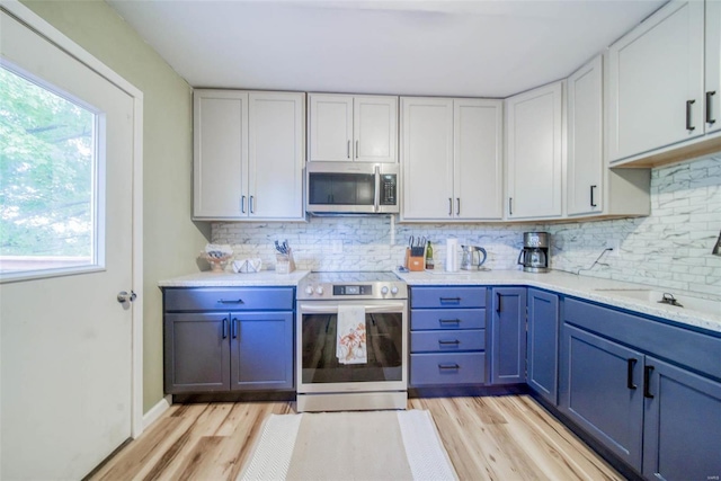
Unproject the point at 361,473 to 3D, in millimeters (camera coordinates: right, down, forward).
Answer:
(3, 1202, 1324)

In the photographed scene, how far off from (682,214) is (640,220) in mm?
221

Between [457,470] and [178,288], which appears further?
[178,288]

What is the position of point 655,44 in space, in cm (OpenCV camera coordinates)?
(162, -108, 141)

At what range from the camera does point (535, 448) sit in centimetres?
150

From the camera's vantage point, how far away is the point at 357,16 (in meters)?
1.44

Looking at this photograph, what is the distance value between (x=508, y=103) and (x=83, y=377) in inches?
135

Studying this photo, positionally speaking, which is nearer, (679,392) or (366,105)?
(679,392)

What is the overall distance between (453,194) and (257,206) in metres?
1.73

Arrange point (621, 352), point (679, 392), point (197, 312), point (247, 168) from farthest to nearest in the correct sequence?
point (247, 168)
point (197, 312)
point (621, 352)
point (679, 392)

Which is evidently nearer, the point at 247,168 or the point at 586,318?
the point at 586,318

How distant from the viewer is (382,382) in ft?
6.07

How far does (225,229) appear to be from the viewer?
2.47 metres

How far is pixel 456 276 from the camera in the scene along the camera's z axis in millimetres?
2062

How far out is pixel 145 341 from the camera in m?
1.66

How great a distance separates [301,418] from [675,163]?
289cm

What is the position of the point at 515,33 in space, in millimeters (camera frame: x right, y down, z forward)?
(941, -1259, 1560)

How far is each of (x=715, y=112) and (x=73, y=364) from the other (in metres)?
3.23

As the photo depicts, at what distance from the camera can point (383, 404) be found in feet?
6.04

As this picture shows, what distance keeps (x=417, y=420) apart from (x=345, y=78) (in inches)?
100

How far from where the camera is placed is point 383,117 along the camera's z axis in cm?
225

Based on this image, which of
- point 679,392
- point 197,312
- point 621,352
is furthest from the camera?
point 197,312

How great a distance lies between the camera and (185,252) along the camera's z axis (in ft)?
6.90
